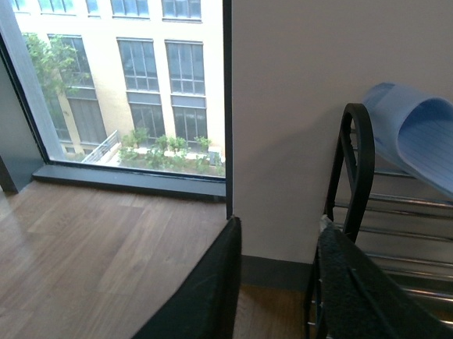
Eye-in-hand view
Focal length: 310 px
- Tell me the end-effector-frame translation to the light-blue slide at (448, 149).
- 23.7 centimeters to the right / 10.9 centimeters down / 25.8 centimeters forward
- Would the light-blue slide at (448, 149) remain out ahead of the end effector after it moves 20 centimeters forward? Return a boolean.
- True
